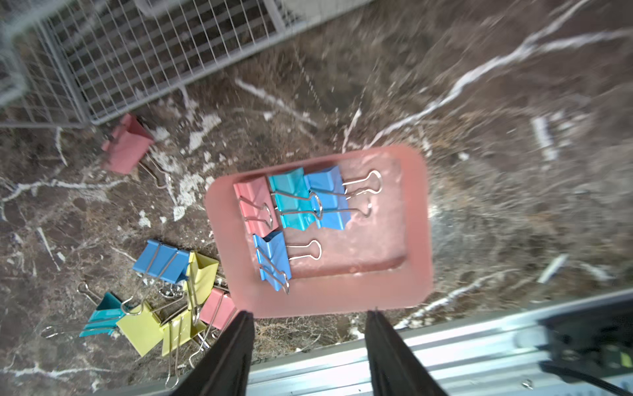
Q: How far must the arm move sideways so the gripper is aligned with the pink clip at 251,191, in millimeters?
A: From here, 52 millimeters left.
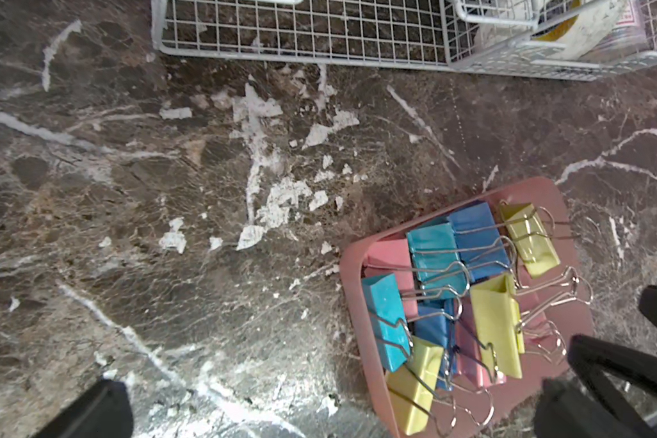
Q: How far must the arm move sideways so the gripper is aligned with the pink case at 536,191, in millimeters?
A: From here, 173 millimeters right.
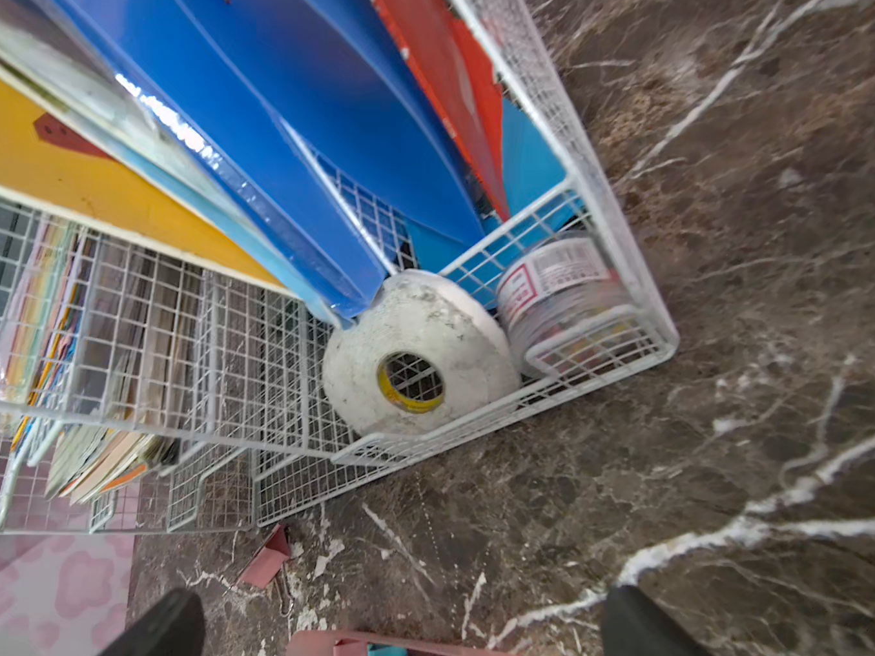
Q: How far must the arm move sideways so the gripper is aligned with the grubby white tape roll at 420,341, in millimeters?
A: From here, 12 millimeters right.
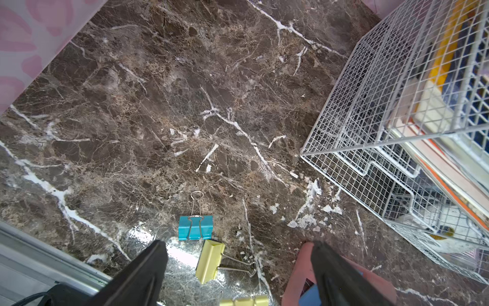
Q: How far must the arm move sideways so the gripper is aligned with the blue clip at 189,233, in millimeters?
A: From here, 73 millimeters left.
